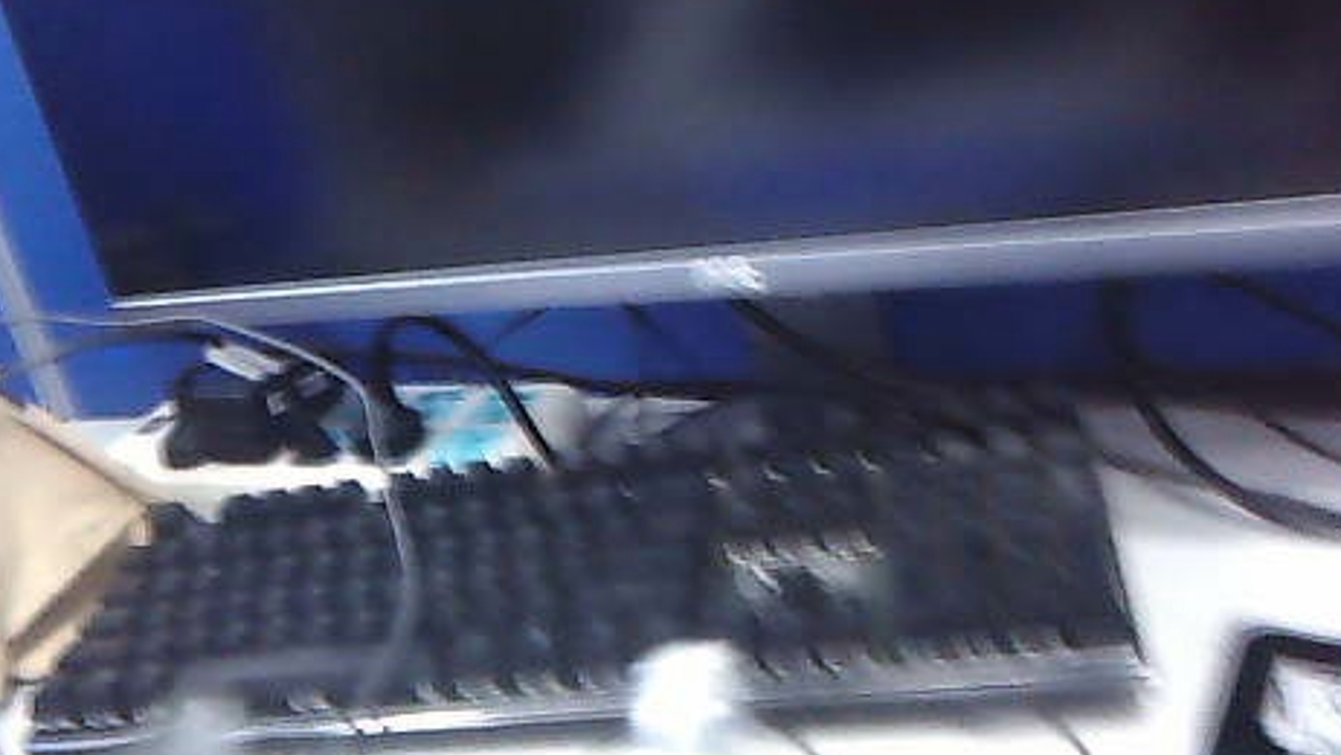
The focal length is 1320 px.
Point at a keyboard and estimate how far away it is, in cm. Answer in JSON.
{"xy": [872, 573], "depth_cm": 47.5}
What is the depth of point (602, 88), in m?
0.494
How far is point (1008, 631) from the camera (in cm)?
43.6
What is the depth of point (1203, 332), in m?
0.576
